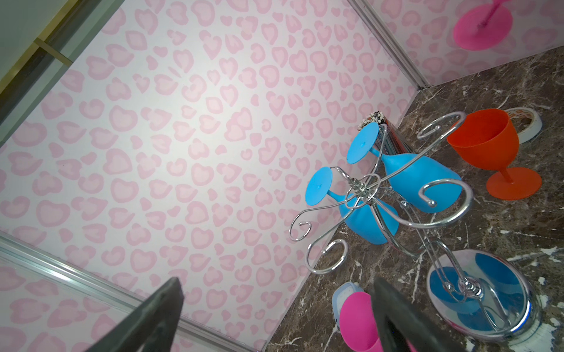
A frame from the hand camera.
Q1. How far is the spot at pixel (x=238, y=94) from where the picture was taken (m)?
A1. Approx. 0.657 m.

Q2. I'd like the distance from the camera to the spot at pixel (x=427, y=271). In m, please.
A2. Approx. 0.436 m.

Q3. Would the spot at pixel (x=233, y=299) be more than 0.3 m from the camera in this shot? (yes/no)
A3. Yes.

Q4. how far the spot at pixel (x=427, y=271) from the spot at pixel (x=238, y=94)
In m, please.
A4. Approx. 0.682 m.

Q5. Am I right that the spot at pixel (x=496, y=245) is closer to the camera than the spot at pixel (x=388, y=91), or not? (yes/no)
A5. Yes.

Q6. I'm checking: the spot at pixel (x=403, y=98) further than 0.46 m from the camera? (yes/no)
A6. Yes.

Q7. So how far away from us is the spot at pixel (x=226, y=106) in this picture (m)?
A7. Approx. 0.650 m.

